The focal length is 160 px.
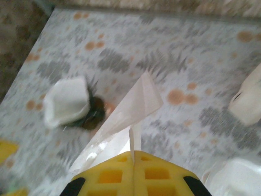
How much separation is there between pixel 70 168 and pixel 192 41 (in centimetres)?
52.8

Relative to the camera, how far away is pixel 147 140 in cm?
43.1

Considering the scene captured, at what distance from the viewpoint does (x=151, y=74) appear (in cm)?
49.1

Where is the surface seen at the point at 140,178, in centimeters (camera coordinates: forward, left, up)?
(6.2, -0.3, -3.1)

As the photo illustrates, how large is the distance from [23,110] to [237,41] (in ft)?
2.425

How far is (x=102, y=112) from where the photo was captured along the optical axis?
37.6 cm

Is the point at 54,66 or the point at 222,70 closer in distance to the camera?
the point at 222,70

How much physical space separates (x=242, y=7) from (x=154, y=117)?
0.415m

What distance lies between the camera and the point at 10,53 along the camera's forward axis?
667 millimetres

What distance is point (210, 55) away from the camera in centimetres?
46.3

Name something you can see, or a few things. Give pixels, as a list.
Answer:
- coffee filter (130, 110)
- green dripper (91, 118)

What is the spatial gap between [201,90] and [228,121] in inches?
4.01

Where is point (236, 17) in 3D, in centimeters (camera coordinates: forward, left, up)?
(49.0, -32.7, 24.9)

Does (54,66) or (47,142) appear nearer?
(47,142)

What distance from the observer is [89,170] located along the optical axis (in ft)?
0.224

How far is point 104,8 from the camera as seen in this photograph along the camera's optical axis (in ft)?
2.133

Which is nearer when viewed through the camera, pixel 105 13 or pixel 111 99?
pixel 111 99

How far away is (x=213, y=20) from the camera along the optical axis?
19.73 inches
